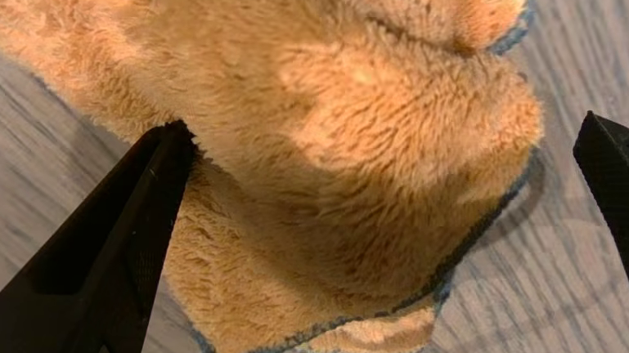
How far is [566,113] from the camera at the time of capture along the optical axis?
0.521 feet

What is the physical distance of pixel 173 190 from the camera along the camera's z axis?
0.111m

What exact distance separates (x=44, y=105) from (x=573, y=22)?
0.146m

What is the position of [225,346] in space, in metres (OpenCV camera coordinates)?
(-0.025, 0.046, 0.146)

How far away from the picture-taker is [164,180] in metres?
0.104

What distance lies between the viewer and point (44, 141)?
13.8 cm

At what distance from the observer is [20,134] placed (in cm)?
13.6

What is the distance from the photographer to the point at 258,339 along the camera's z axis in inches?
5.59

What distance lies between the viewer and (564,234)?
0.182 meters

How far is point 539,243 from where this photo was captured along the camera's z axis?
0.181 metres

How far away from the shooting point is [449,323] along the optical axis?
0.191m

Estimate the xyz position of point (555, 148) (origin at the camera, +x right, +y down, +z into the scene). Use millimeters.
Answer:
(77, -9, 164)

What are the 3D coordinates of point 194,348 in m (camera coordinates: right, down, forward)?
(-0.040, 0.057, 0.179)
